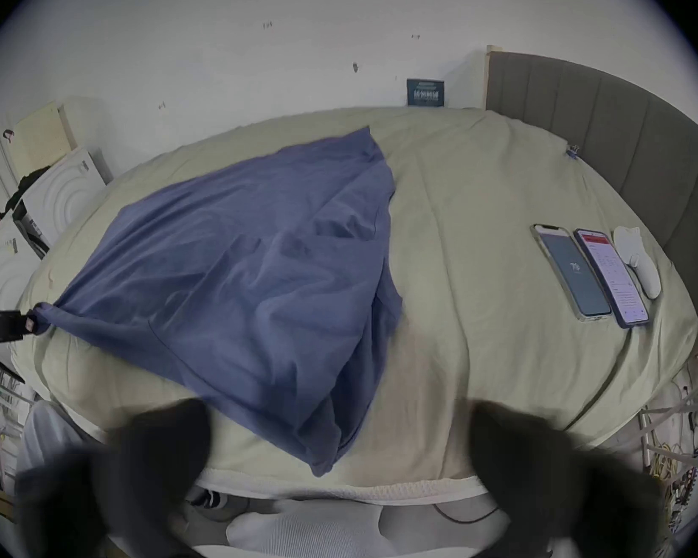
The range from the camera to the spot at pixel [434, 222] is 10.4 in.
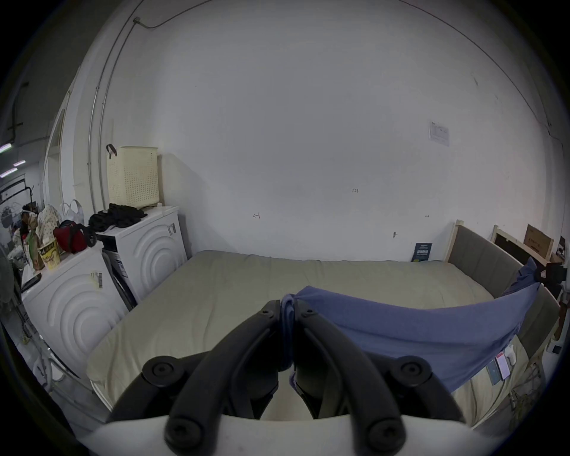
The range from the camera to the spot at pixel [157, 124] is 38.8 in.
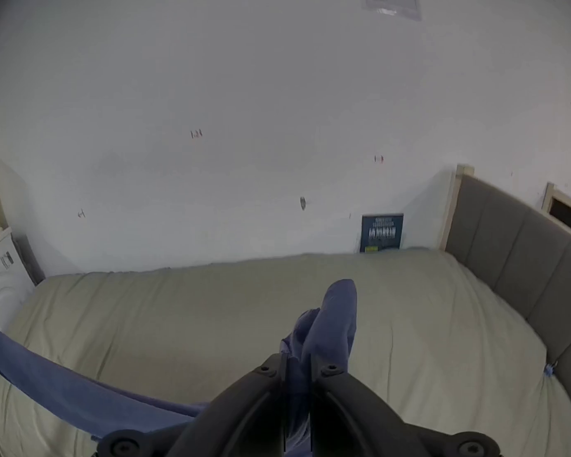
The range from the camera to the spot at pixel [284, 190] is 31.5 in.
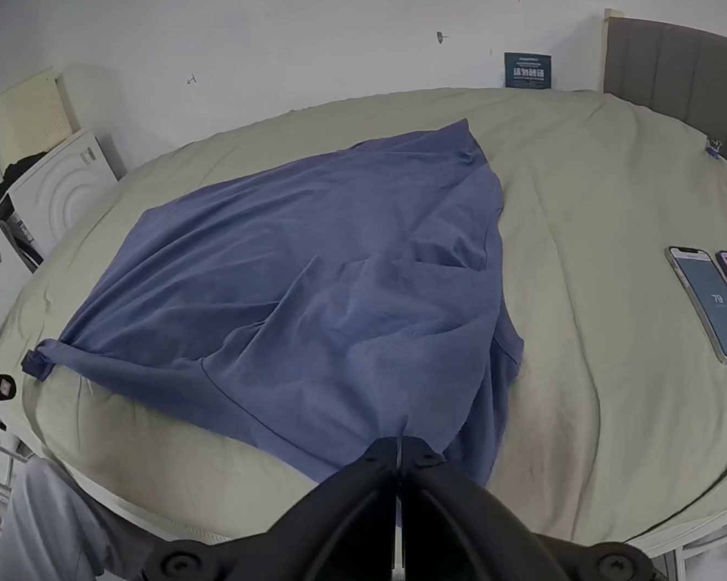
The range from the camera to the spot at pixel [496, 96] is 26.1 in.
